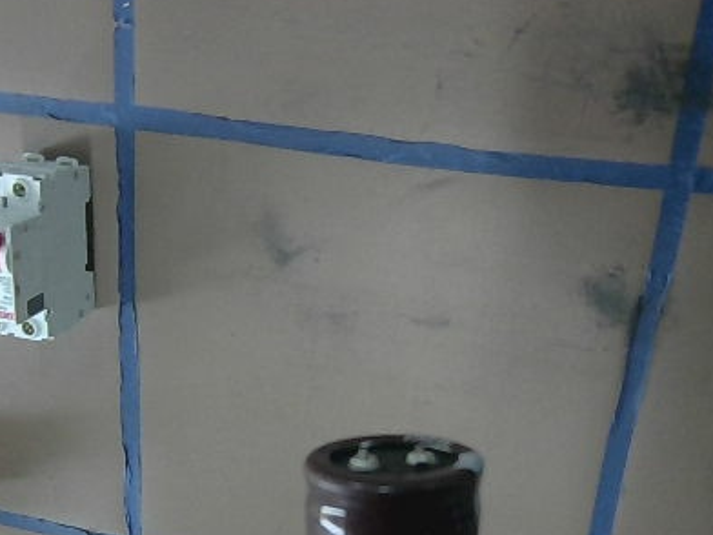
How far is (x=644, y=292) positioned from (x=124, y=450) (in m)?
0.27

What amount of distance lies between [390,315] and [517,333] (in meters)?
0.06

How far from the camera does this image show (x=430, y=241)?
0.37 metres

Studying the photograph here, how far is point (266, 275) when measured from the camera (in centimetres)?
39.6

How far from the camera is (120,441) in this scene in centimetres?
44.2

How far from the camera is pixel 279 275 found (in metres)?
0.40

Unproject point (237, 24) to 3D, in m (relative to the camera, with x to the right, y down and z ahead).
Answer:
(-0.051, -0.104, 0.367)

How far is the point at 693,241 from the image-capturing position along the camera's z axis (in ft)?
1.14

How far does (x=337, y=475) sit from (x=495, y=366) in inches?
10.07

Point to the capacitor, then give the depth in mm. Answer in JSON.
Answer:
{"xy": [391, 523], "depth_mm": 131}

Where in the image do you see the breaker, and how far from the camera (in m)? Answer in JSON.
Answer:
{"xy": [13, 248], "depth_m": 0.345}

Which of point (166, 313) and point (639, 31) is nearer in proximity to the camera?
point (639, 31)

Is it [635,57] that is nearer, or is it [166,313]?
[635,57]

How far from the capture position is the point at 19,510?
0.47 m

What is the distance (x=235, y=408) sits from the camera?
0.42m

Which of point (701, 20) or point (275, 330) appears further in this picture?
point (275, 330)

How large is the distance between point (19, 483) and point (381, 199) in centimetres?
26.9

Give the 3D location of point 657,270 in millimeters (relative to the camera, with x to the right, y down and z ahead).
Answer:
(125, 1, 355)

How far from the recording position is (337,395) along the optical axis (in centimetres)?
40.6
